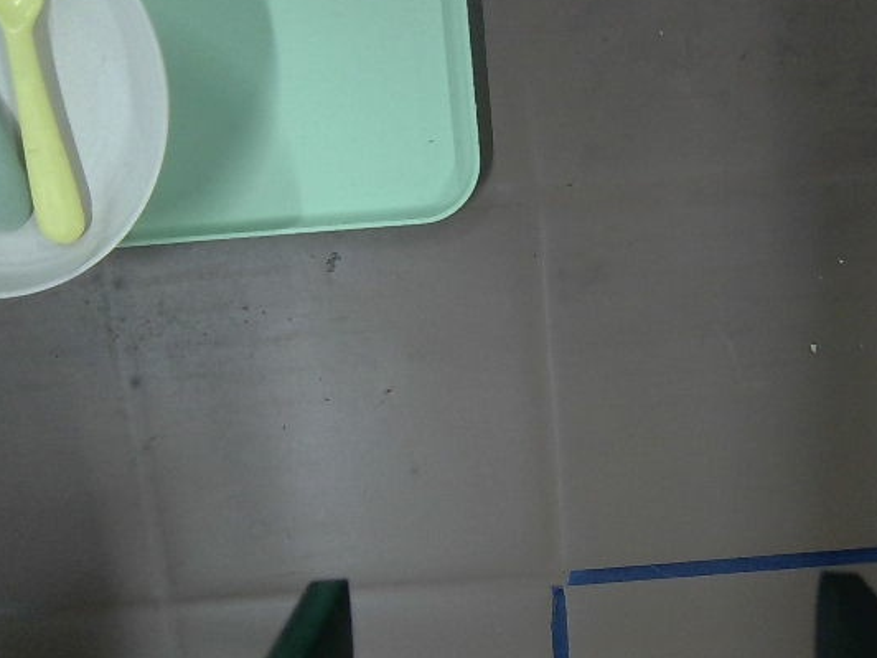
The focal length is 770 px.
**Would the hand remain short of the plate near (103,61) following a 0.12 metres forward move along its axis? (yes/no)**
yes

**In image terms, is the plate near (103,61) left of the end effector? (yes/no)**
yes

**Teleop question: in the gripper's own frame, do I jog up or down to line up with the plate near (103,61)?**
up

